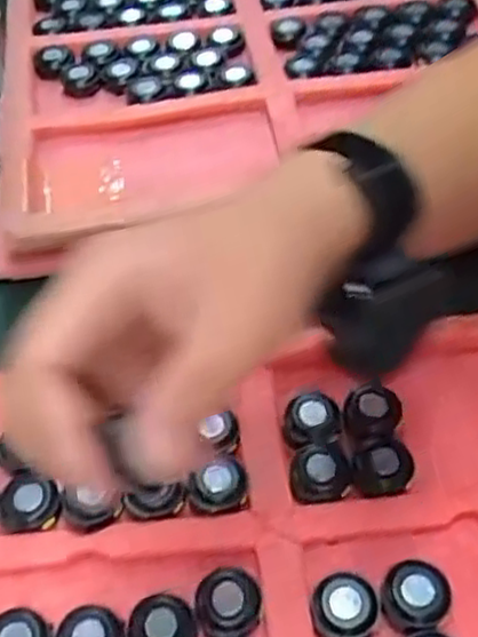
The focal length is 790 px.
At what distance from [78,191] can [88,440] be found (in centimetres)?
31.4

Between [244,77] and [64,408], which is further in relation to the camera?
[244,77]

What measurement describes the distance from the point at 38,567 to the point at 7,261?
204 mm

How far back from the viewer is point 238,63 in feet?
1.875

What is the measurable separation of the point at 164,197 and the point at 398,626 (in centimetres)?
29.4

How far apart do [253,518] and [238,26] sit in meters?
0.398

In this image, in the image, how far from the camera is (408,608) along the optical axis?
1.141 ft

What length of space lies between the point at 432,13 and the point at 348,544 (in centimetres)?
42.5

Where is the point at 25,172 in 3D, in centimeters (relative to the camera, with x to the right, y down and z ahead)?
(-14.1, -9.7, 51.4)

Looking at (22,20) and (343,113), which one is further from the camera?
(22,20)

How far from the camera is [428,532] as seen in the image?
0.380 m

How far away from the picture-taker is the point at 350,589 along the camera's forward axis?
352 millimetres

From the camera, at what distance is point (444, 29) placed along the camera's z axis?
1.951ft

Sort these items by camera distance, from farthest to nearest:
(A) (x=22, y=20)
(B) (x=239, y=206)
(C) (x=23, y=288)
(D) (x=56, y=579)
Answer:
(A) (x=22, y=20), (C) (x=23, y=288), (D) (x=56, y=579), (B) (x=239, y=206)

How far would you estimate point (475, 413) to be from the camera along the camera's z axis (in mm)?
417

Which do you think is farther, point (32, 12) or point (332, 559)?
point (32, 12)

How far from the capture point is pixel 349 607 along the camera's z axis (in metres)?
0.353

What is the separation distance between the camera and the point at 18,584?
370 mm

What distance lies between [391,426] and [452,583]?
0.080 m

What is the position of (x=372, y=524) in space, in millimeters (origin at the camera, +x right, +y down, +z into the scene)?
(63, 97, 380)

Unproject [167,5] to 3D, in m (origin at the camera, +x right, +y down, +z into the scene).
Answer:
(-0.058, -0.253, 0.630)

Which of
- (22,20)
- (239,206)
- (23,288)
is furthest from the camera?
(22,20)
